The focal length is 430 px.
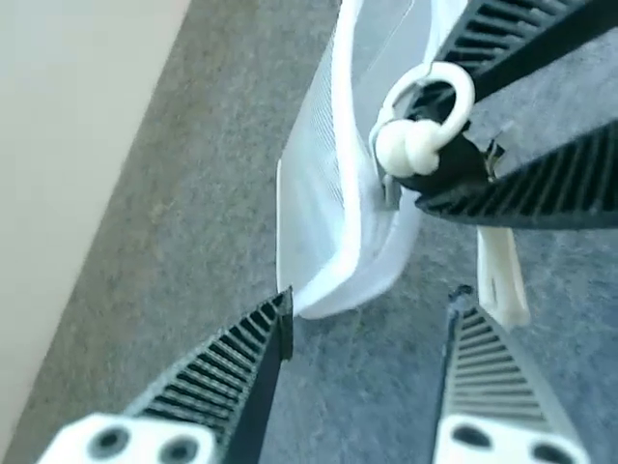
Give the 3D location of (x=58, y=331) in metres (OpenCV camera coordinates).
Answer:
(-0.283, 0.110, 0.495)

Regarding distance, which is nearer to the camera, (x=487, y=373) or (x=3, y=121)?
(x=487, y=373)

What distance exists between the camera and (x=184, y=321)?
1.280 feet

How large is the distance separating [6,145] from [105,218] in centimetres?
12.2

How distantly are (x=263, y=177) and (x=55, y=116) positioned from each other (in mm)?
240

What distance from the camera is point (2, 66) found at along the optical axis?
1.332 feet

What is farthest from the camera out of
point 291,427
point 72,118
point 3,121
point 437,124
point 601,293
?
point 72,118

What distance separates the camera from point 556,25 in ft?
0.327

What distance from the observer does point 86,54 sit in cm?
45.8

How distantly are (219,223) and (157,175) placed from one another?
0.122 meters

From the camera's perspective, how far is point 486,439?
0.080 metres

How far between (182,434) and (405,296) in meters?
0.228

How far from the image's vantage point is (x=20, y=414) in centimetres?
49.1

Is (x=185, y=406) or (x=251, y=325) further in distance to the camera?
(x=251, y=325)

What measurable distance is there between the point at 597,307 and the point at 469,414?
18.7 centimetres

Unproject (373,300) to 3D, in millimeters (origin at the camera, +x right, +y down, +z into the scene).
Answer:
(44, 45, 298)

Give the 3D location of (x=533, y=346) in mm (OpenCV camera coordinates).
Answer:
(123, 62, 241)

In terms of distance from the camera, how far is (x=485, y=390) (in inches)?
3.67

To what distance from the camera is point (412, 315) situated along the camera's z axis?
0.922 feet

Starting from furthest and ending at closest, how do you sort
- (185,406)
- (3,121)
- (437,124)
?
1. (3,121)
2. (437,124)
3. (185,406)

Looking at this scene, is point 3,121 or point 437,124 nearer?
point 437,124

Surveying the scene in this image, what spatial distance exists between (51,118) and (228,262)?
0.820 feet

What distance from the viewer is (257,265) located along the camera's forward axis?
1.190 ft
